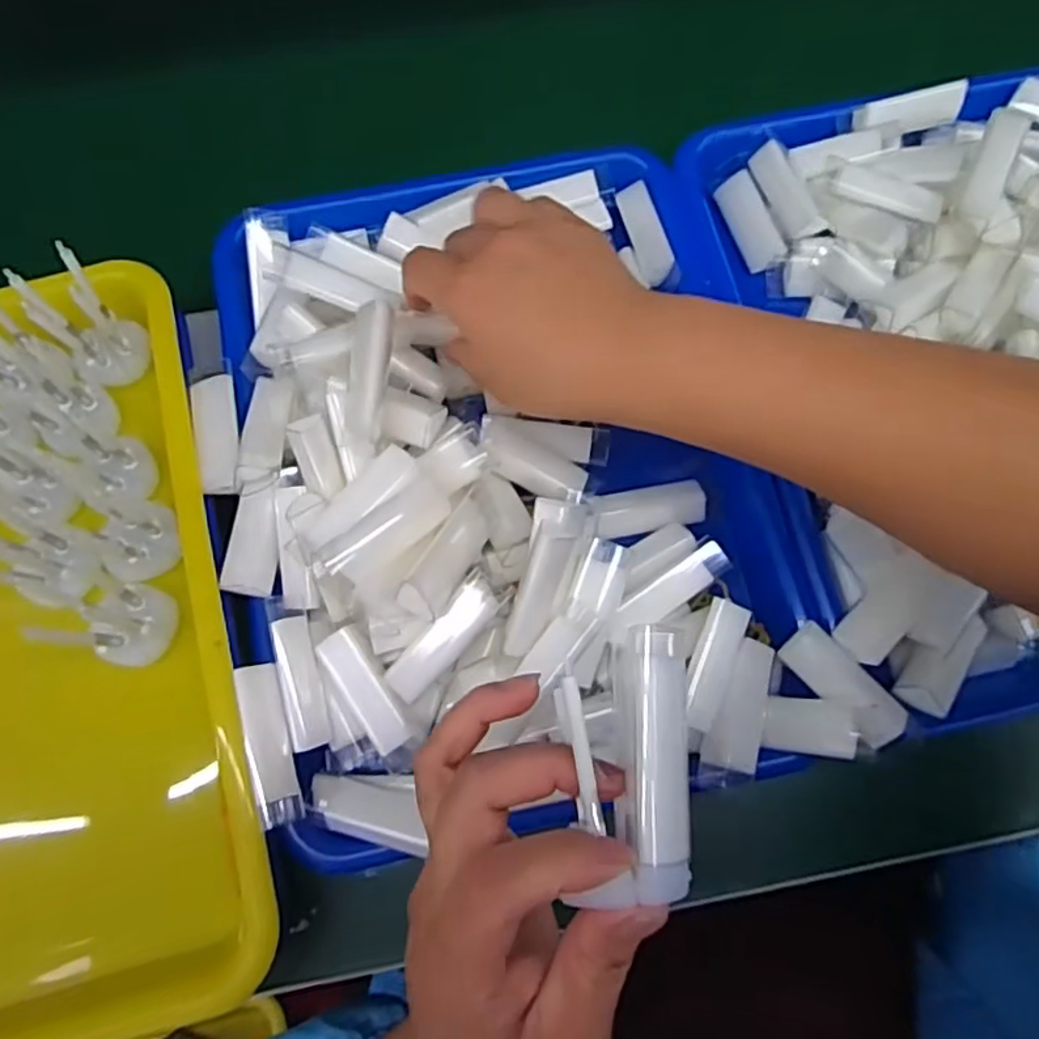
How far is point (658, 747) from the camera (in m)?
0.197
